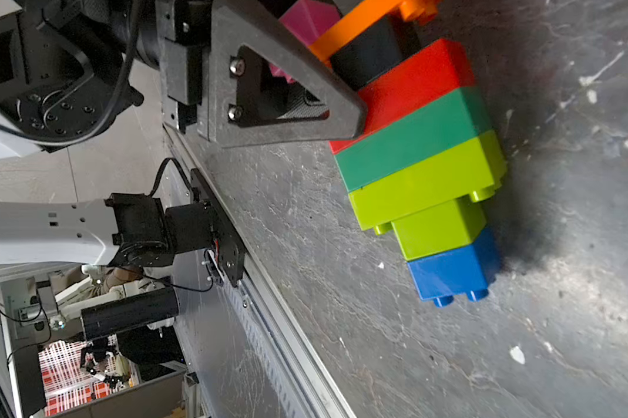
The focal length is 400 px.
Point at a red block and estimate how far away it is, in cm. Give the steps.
Pixel: (435, 72)
Edges: (384, 74), (405, 116)
Size in pixels = √((405 − 384)² + (116 − 74)²) = 47 px
True size ≈ 1.9 cm
Depth = focal length × true size ÷ size in pixels = 400 × 1.9 ÷ 47 = 16.2 cm
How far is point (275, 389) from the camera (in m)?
0.500
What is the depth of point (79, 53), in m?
0.230
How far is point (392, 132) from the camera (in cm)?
17.6
